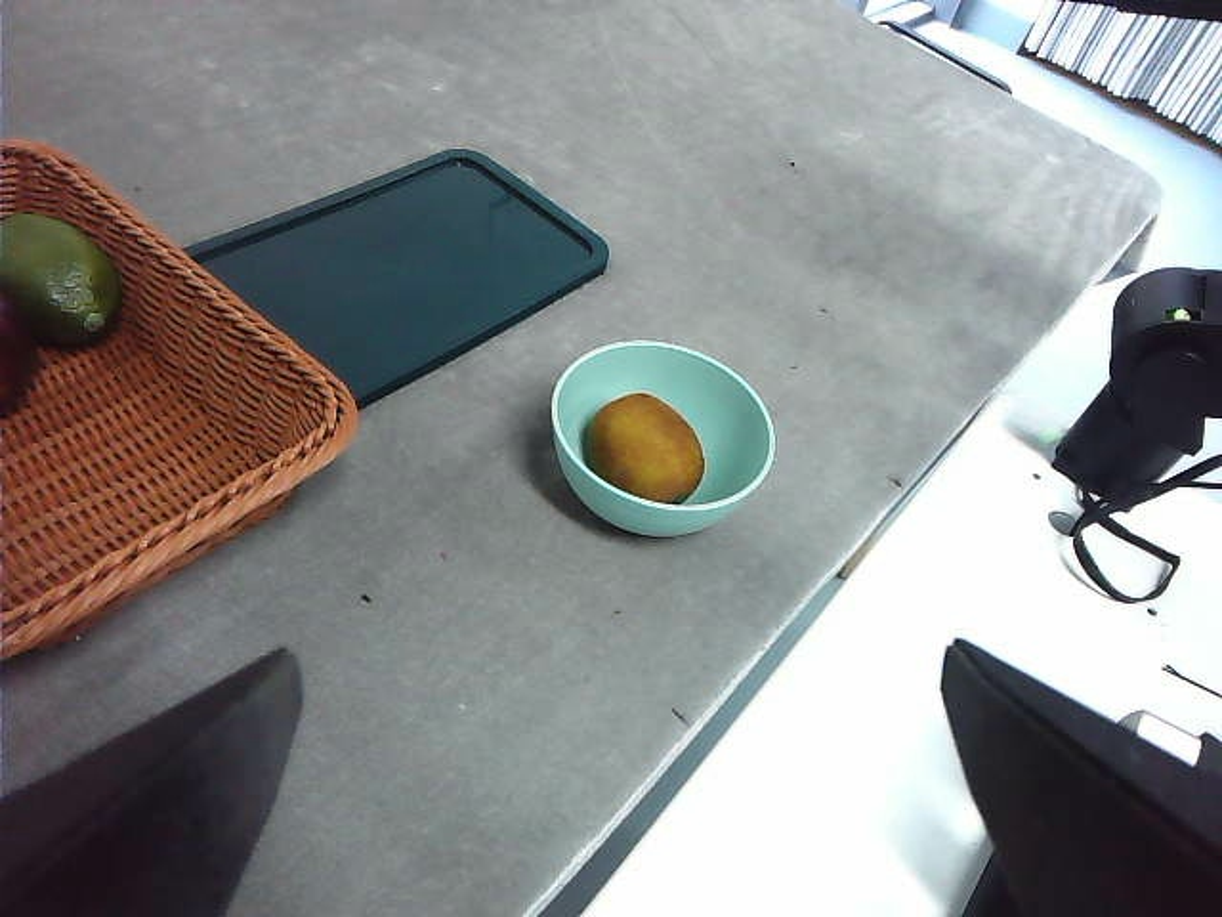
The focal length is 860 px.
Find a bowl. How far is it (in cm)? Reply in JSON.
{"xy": [728, 415], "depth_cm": 49.0}
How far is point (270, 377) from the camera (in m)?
0.421
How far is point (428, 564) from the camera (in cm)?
43.1
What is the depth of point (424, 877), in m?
0.340
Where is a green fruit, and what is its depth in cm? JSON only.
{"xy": [62, 277], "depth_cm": 42.8}
